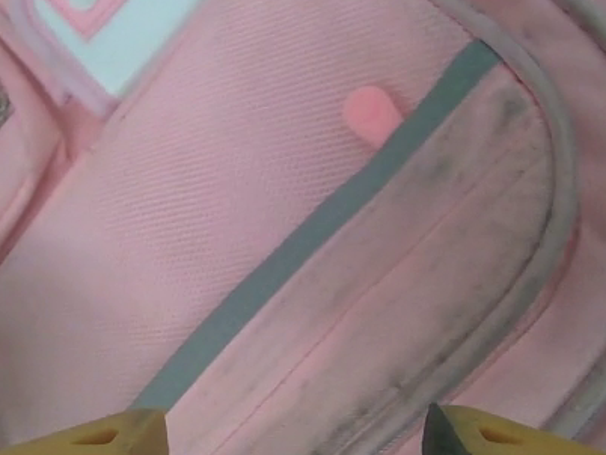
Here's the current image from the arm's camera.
Prompt: So how far away from us is the spot at [582, 12] in this picture?
Response: 6.8 in

Prompt: depth from camera for the spot at [584, 130]
Response: 6.7 in

Prompt: Need depth of the spot at [593, 401] from the camera.
Response: 6.5 in

Prompt: which one closer to camera, the spot at [77, 175] or the spot at [278, 293]?
Response: the spot at [278, 293]

Prompt: depth of the spot at [440, 225]
Response: 6.7 in

Prompt: How far off is the spot at [383, 47] from whoever took this picture?
Response: 6.9 in

Prompt: How far apart, point to point, are the spot at [440, 225] and the spot at [278, 293]?
Response: 2.1 in

Prompt: Give an estimate of the distance between the spot at [383, 47] and the spot at [593, 401].
Response: 4.6 in

